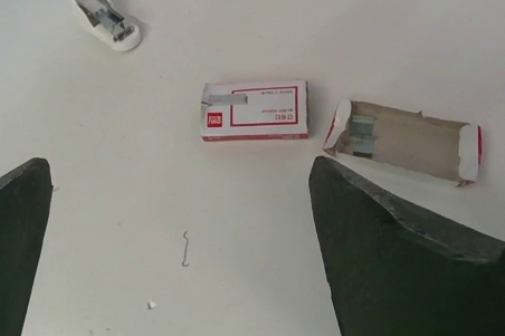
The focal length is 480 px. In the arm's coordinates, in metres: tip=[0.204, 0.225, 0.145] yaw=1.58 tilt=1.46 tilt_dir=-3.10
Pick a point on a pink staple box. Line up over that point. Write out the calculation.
Pink staple box: at (249, 111)
Where the gripper would land: (259, 275)
Offset right in the image ≈ 0.006 m (as if seen from straight overhead; perspective puts the point's pixel left of the landing spot)
Offset up in the image ≈ 0.099 m
Image right, in the arm's axes = (cos(yaw), sin(yaw)) = (cos(1.58), sin(1.58)) = (-0.009, 1.000)
Image up, in the arm's axes = (-sin(yaw), cos(yaw)) = (-1.000, -0.009)
Move = offset right * image right + offset up * image up = 0.006 * (-0.009, 1.000) + 0.099 * (-1.000, -0.009) = (-0.099, 0.005) m
New position = tip + move = (0.204, 0.225) + (-0.099, 0.005) = (0.105, 0.230) m
Length of the move = sqrt((-0.099)^2 + 0.005^2) = 0.099 m
Lined up already (within 0.02 m)? 0.099 >= 0.02, so no
